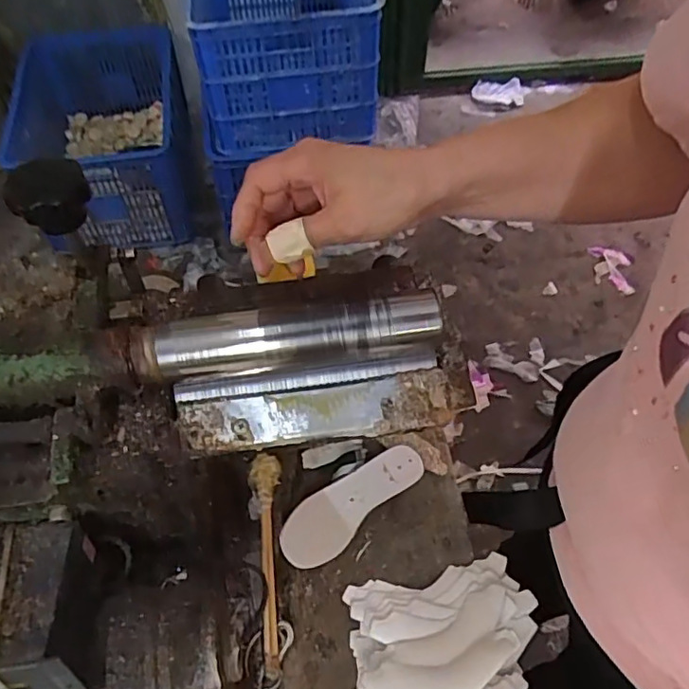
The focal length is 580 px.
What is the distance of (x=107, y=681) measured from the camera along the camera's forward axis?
30.4cm

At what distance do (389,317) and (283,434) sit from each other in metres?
0.094

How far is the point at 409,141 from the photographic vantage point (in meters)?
2.033

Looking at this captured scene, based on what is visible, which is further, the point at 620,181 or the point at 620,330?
the point at 620,330

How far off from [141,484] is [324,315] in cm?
14.8

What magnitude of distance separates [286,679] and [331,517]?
139 millimetres

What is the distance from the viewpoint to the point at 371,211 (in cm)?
33.8

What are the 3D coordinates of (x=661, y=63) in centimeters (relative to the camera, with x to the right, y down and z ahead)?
(16.5, -14.4, 32.2)

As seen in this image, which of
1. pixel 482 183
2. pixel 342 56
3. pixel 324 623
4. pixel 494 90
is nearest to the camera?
pixel 482 183

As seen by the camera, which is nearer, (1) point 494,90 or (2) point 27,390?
(2) point 27,390

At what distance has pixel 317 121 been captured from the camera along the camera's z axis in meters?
1.463

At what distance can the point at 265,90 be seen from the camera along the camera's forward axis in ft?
4.464

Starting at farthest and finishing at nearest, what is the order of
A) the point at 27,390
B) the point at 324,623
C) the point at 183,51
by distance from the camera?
1. the point at 183,51
2. the point at 324,623
3. the point at 27,390

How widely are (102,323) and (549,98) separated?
96.19 inches

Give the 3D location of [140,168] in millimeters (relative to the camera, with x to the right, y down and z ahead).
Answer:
(-523, -445, 1524)

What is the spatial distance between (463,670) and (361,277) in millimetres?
304

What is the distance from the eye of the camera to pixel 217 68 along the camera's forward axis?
1.277m

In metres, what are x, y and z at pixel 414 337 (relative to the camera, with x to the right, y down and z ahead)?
(0.041, -0.003, 0.345)

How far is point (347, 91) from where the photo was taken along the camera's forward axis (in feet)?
4.754

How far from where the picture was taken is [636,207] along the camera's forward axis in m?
0.383

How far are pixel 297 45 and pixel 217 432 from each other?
1174 millimetres

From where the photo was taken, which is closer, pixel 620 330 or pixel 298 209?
pixel 298 209

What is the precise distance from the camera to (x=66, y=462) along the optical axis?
301 millimetres
